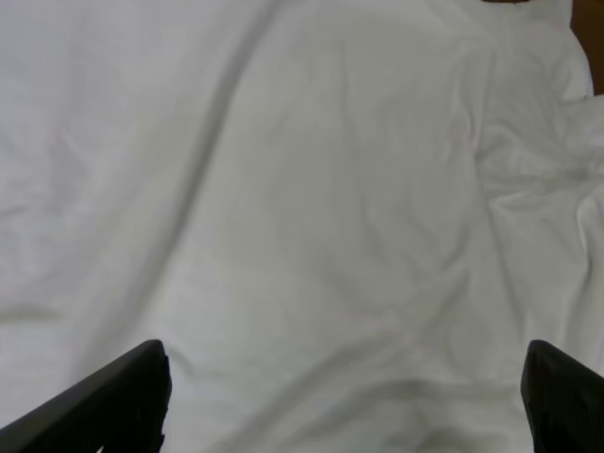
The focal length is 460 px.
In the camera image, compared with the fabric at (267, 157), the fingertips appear lower.
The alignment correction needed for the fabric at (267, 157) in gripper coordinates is 49 mm to the left and 23 mm down.
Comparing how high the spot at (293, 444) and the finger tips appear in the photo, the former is lower.
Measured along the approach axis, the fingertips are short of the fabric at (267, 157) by 185 mm.
